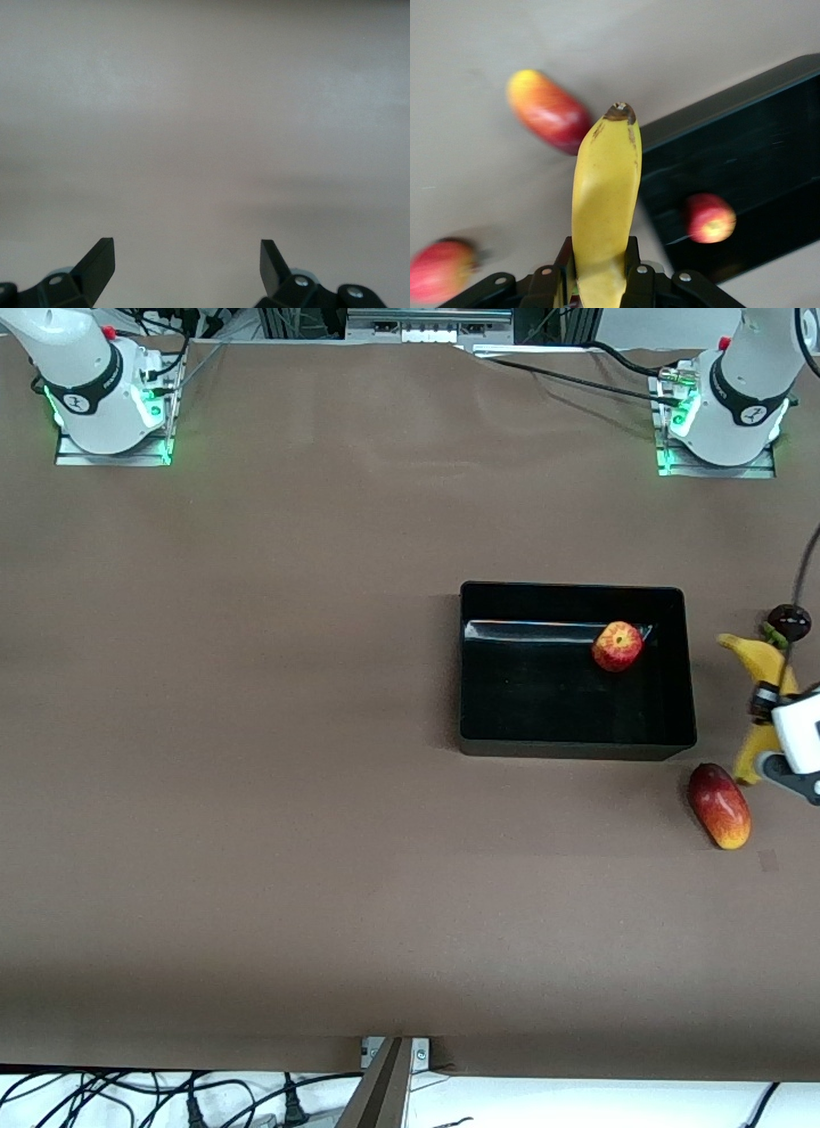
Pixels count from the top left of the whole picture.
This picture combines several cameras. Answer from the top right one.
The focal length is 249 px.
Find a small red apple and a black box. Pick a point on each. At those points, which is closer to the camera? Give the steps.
Small red apple: at (709, 219), depth ≈ 35.5 cm
Black box: at (769, 90), depth ≈ 27.0 cm
Comparison: 27.0 < 35.5
Closer: black box
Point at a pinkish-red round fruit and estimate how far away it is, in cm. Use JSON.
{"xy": [439, 270], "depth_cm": 32.6}
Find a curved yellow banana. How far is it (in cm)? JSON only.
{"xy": [602, 205], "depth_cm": 12.7}
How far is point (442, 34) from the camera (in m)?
0.282
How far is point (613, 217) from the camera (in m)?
0.128
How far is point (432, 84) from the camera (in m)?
0.298
